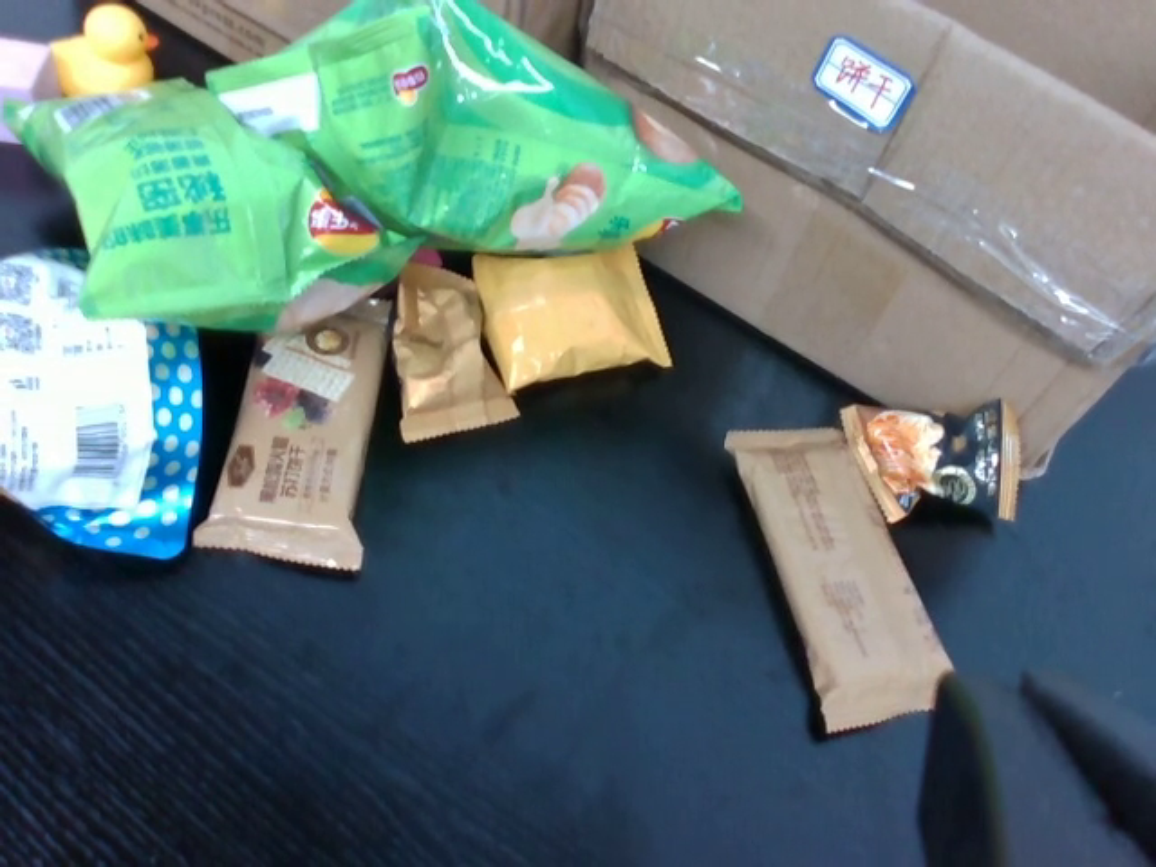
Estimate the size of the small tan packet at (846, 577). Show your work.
True size ≈ 13.2 cm
Edges: (795, 433), (895, 715)
Apparent size = √((895 - 795)² + (715 - 433)²) = 299 px
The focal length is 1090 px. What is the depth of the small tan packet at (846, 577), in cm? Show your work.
Depth = focal length · true size / apparent size = 1090 · 13.2 / 299 = 48.1 cm
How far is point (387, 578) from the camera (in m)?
0.435
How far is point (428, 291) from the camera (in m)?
0.493
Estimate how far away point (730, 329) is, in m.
0.555
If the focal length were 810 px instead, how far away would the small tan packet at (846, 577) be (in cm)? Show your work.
Depth = focal length · true size / apparent size = 810 · 13.2 / 299 = 35.8 cm
